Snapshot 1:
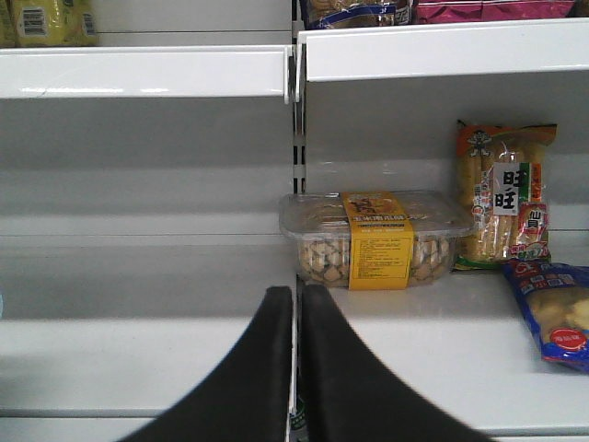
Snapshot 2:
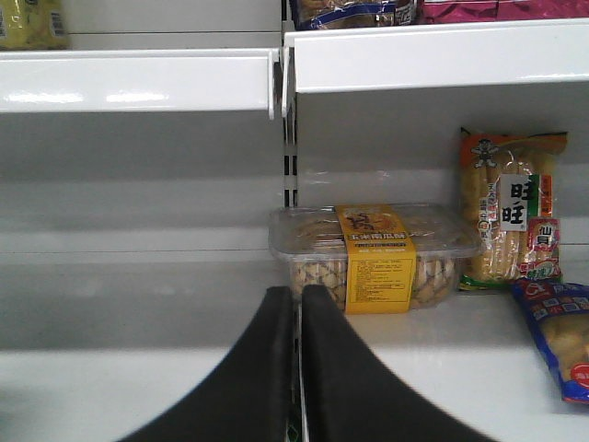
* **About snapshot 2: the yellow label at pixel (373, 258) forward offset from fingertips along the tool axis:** 13.1 inches.
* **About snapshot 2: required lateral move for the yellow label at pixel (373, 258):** Right.
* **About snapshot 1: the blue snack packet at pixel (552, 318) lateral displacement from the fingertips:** Right 10.4 inches.
